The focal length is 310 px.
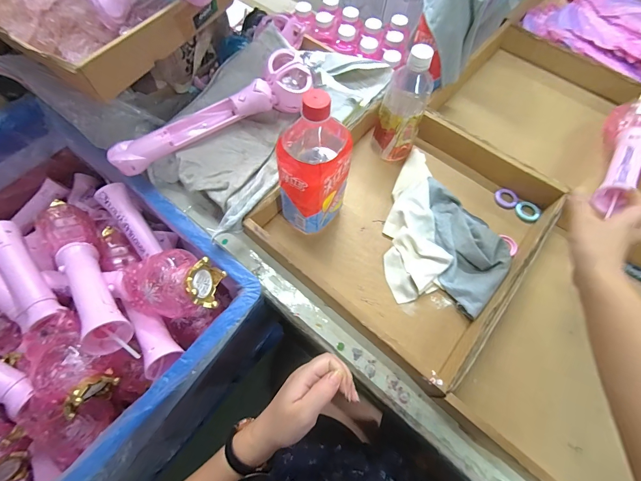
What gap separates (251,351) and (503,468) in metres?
0.450

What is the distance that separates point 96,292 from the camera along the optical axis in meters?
0.387

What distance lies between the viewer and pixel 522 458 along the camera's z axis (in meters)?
0.326

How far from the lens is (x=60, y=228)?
0.447 m

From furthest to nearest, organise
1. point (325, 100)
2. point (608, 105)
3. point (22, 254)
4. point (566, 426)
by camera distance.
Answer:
point (608, 105)
point (22, 254)
point (566, 426)
point (325, 100)

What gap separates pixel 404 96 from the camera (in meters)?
0.456

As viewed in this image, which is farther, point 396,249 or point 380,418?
point 380,418

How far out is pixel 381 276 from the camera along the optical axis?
18.30 inches

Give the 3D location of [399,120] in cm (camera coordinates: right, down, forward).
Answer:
(12.5, -18.8, 48.3)

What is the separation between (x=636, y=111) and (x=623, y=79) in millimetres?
107

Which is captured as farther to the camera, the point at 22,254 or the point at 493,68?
the point at 493,68

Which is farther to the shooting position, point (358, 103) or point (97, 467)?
point (358, 103)

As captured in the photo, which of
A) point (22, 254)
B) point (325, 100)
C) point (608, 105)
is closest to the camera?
point (325, 100)

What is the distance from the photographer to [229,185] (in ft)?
1.505

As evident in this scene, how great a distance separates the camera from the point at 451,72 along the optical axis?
0.545 metres

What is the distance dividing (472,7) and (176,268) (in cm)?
57.9

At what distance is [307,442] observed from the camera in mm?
509

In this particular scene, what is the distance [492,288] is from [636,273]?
9.35 inches

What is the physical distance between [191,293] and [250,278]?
8.6 centimetres

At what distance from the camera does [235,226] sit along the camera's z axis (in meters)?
0.440

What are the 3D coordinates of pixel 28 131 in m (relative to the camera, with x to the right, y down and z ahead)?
(-0.575, -0.214, 0.605)

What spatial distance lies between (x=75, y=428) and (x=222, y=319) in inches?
9.60

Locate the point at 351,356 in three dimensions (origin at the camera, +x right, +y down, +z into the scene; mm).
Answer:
(43, 160, 423)
